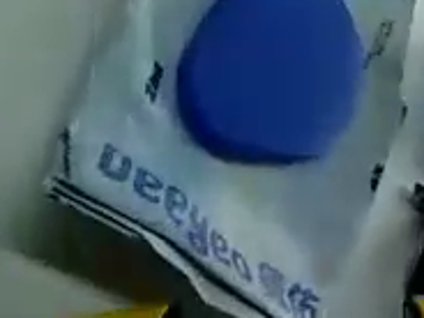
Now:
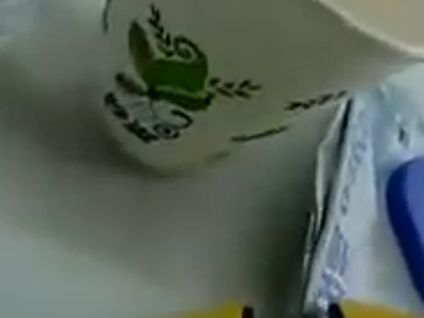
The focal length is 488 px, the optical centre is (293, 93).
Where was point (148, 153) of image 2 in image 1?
out of view
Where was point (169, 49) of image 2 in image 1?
out of view
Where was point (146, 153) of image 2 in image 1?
out of view
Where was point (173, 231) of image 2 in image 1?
out of view
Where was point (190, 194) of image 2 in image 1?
out of view
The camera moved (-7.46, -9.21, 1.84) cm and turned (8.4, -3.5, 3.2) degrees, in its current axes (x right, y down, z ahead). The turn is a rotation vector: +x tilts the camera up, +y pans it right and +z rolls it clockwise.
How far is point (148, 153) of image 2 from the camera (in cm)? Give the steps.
In image 1: out of view, so can't triangulate
Depth by eye ≈ 12.2 cm
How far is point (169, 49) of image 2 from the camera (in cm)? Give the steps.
In image 1: out of view, so can't triangulate
Depth by eye ≈ 9.1 cm
